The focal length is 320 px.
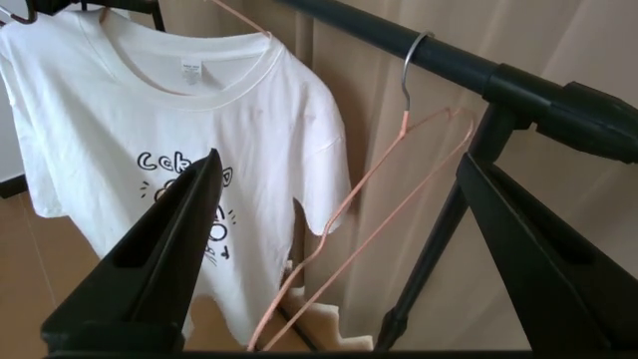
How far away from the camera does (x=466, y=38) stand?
1.302ft

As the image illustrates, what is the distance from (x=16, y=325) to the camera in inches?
43.07

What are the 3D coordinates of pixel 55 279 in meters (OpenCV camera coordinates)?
(-1.015, 0.395, 1.217)

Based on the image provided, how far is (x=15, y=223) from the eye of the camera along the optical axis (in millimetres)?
1369

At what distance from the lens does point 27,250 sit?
128.8cm

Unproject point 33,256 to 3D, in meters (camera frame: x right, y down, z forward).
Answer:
(-1.152, 0.320, 1.274)

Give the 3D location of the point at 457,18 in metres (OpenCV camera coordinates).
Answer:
(0.173, -0.197, 0.388)

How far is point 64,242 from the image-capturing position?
133.0 centimetres

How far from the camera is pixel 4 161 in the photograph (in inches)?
55.46

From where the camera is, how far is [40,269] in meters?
1.24

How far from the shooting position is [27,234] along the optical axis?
4.388ft

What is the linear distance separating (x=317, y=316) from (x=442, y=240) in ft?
3.33

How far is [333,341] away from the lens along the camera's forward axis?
3.906ft

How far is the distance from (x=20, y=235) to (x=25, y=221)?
7.7cm
